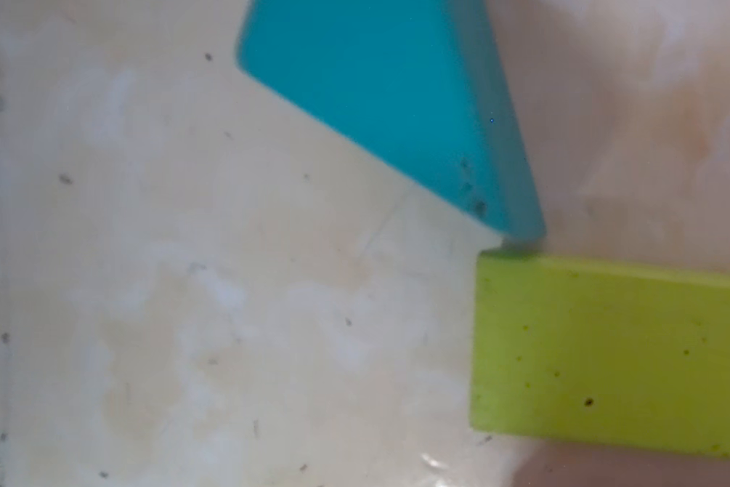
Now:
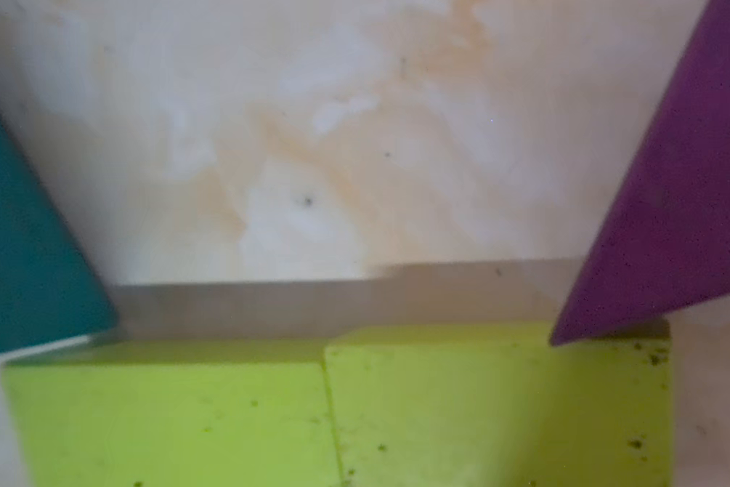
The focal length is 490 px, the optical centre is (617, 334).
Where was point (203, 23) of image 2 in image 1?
out of view
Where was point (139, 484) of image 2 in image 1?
[590, 401]
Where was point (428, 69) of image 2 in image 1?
out of view
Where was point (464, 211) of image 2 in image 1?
out of view
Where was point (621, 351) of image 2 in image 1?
out of view
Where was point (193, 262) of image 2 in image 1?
[641, 179]
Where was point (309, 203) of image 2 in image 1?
out of view
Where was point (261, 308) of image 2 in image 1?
[698, 237]
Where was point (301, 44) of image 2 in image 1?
out of view
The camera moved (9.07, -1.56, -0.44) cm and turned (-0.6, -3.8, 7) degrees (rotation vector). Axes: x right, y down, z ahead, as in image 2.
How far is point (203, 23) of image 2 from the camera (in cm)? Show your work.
Match in image 1: out of view, so can't triangulate
Depth ≈ 8.7 cm
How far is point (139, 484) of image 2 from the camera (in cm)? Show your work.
Match in image 1: (590, 401)
Lens distortion: small, but non-square pixels can throw off triangulation
Depth ≈ 9.0 cm
